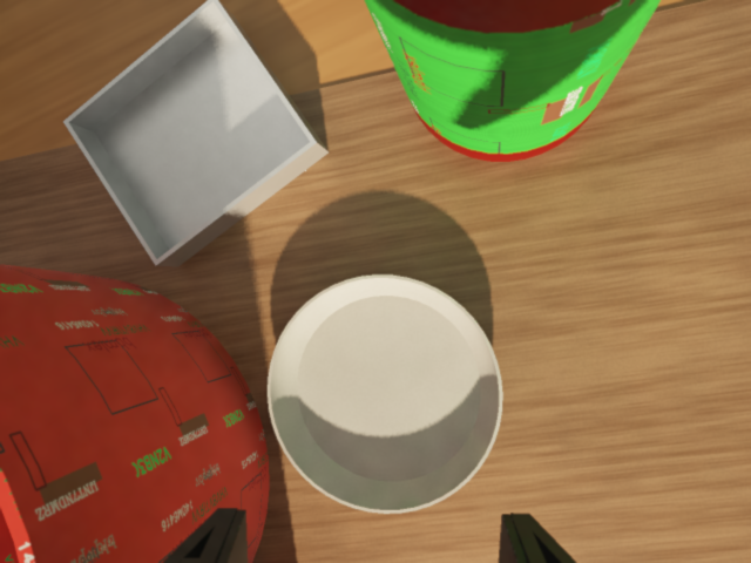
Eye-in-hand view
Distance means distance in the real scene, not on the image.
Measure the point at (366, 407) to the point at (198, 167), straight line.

108 mm

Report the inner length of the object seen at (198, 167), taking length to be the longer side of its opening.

69 mm

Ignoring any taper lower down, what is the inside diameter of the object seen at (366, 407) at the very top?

77 mm

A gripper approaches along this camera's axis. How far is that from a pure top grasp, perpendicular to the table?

11°

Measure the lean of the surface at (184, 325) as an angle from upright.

5°

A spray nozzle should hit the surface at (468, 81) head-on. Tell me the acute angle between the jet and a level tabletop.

0°

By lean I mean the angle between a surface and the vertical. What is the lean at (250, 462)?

4°

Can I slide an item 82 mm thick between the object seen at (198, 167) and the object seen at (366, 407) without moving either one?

nope

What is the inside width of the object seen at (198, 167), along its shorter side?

61 mm

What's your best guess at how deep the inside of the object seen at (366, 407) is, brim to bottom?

11 mm

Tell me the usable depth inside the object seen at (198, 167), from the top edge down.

14 mm

